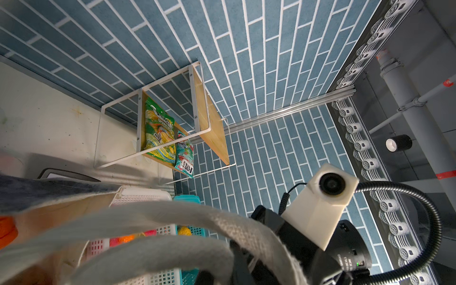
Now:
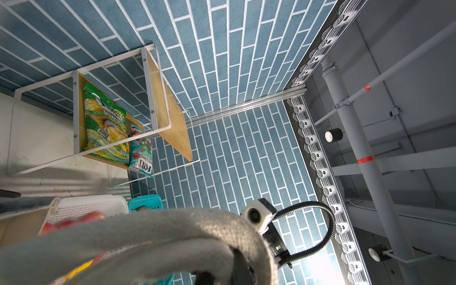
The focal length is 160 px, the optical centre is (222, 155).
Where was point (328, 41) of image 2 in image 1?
[380, 34]
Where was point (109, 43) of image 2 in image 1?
[165, 64]
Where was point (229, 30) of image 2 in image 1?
[265, 39]
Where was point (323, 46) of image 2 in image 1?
[374, 40]
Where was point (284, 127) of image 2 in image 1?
[327, 132]
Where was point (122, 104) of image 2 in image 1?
[172, 114]
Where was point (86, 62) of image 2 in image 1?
[148, 81]
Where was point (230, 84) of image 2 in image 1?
[267, 91]
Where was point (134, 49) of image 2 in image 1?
[183, 67]
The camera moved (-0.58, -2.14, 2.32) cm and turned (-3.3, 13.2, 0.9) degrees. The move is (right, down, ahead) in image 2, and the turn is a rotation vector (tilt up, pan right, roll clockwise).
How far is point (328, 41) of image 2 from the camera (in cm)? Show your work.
Match in image 1: (380, 34)
Lens distortion: small, but non-square pixels can throw off triangulation
Depth by eye ≈ 56.8 cm
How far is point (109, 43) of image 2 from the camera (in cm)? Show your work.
Match in image 1: (165, 64)
Lens distortion: small, but non-square pixels can throw off triangulation
Depth by eye ≈ 35.7 cm
